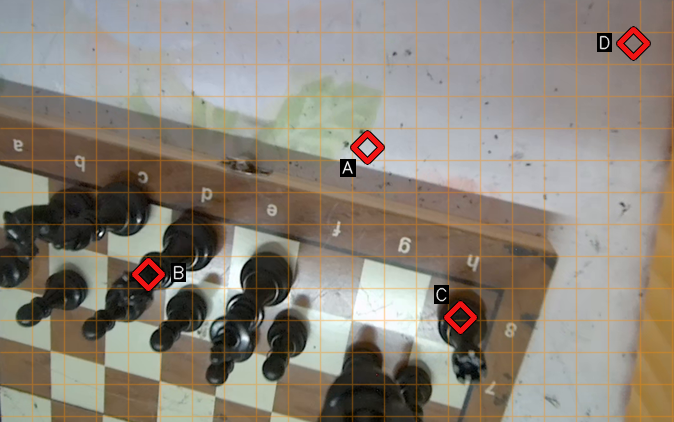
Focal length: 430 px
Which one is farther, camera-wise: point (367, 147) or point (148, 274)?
Point (367, 147).

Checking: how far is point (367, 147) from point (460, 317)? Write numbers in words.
Three inches.

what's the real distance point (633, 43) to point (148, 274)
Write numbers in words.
Seven inches.

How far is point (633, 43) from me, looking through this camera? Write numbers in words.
Five inches.

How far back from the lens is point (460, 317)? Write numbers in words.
Six inches.

